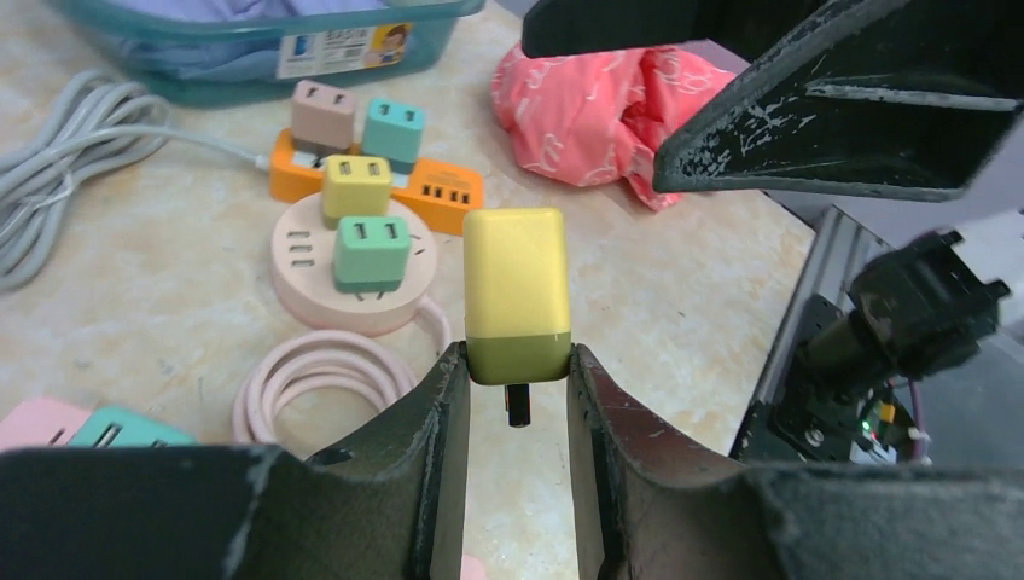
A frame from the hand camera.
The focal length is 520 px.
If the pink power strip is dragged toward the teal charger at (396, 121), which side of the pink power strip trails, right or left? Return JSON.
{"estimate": "left"}
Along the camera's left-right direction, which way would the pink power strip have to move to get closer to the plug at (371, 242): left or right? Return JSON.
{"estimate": "right"}
